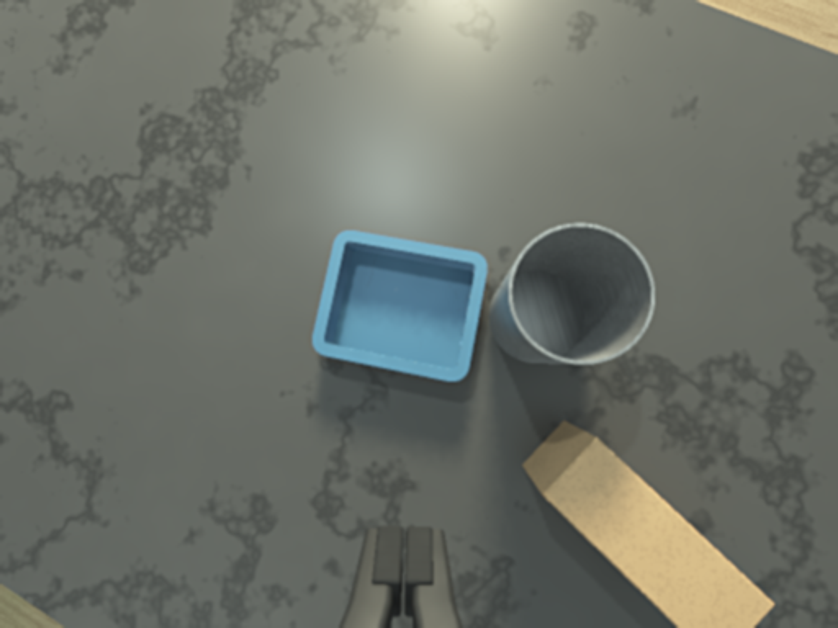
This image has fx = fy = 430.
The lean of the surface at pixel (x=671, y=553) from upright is 90 deg.
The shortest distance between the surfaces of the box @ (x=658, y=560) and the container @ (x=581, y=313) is 0.036 m.
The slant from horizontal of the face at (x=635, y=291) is 90 deg.
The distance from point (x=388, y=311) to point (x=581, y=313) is 0.118 m.
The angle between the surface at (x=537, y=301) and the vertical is 90 deg.
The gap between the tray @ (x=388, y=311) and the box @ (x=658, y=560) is 0.062 m.
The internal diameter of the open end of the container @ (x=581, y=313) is 0.055 m.
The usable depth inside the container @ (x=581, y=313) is 0.087 m.
